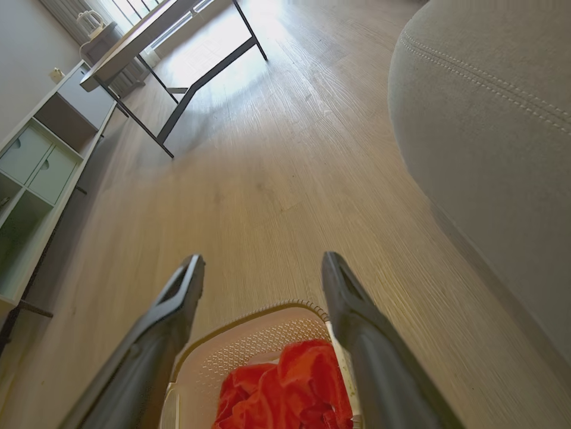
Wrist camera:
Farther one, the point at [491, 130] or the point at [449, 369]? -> The point at [449, 369].
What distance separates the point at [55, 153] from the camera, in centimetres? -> 146.5 cm.
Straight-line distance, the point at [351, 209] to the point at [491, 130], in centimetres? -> 44.9 cm.
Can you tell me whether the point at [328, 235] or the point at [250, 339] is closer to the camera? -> The point at [250, 339].
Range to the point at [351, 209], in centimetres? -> 70.0 cm.
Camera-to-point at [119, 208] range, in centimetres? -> 138.2 cm.
